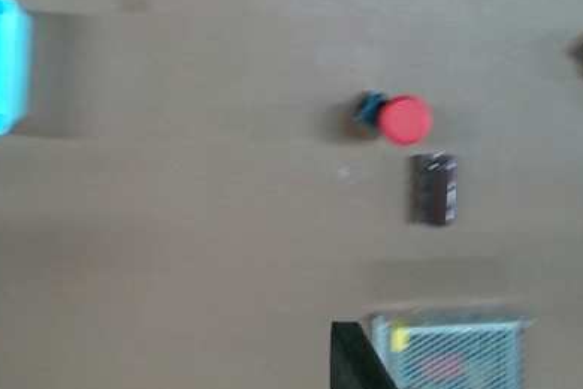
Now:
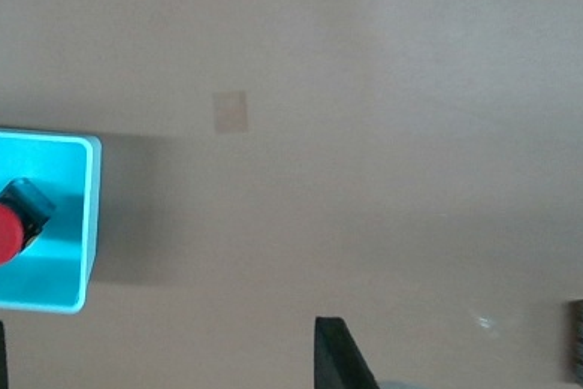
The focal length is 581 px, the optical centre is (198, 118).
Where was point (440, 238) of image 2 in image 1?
[305, 102]
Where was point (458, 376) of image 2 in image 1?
[321, 219]
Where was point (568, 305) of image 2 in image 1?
[410, 159]
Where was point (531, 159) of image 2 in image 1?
[379, 37]
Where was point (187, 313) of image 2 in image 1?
[97, 162]
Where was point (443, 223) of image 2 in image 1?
[307, 89]
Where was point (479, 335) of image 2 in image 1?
[338, 185]
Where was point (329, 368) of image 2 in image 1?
on the gripper
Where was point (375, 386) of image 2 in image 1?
on the gripper
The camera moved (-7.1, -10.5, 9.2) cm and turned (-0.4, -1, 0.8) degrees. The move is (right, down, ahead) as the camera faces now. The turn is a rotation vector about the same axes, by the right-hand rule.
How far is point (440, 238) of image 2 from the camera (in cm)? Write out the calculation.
Same point in image 1: (305, 102)
Lens distortion: small
With the camera's turn undone = (305, 102) rotated by (0.4, 1, -0.8) degrees = (315, 96)
Parallax in y = 96 - 238 = -142 px
Pixels from centre = 96 - 118 = -22 px
Depth = (focal length × move down - pixels from centre × move ahead) / parallax = (581 × (-10.5) - (-22) × 9.2) / (-142) = (-6100.5 - (-202.4)) / (-142) = -5898.1 / (-142) = 41.5 cm
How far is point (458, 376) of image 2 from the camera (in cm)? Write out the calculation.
Same point in image 1: (321, 219)
Lens distortion: small
With the camera's turn undone = (321, 219) rotated by (0.4, 1, -0.8) degrees = (333, 213)
Parallax in y = 213 - 376 = -163 px
Pixels from centre = 213 - 118 = 95 px
Depth = (focal length × move down - pixels from centre × move ahead) / parallax = (581 × (-10.5) - 95 × 9.2) / (-163) = (-6100.5 - 874) / (-163) = -6974.5 / (-163) = 42.8 cm
